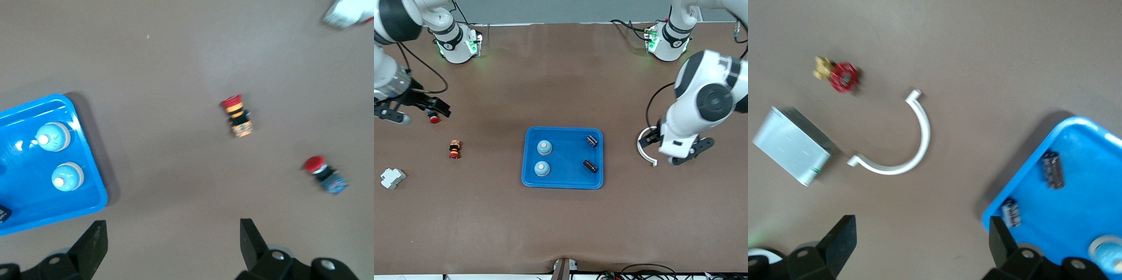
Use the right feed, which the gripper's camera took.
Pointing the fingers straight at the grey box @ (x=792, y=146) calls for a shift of 10.5 inches to the left and 1.3 inches up.
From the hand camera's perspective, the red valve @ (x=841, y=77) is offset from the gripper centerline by 6.0 inches up.
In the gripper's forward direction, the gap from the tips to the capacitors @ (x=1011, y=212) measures 9.5 inches.
